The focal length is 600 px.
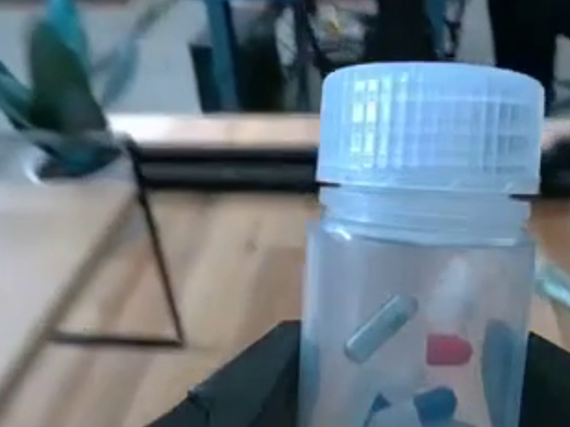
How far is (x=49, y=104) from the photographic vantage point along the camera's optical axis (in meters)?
0.50

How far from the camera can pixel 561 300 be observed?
0.46 m

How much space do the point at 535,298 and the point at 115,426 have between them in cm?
33.7

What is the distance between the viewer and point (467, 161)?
79 millimetres

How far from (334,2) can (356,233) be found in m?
1.58

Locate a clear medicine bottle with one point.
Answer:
[417, 280]

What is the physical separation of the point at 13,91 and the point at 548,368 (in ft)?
1.72

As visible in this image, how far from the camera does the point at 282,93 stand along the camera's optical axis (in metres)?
2.52

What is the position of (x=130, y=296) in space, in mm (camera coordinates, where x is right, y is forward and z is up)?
(-132, 535, -73)

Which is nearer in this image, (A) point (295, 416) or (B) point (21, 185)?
(A) point (295, 416)

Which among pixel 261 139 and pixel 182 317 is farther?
pixel 261 139

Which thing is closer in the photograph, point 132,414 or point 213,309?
point 132,414

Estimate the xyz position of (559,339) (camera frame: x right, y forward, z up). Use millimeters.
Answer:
(210, 434, -96)

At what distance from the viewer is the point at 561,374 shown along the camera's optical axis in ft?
0.26

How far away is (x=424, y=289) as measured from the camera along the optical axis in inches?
3.17

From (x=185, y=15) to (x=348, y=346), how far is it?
4.30 meters

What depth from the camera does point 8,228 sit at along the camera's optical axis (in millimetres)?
367

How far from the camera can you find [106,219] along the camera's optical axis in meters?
0.37
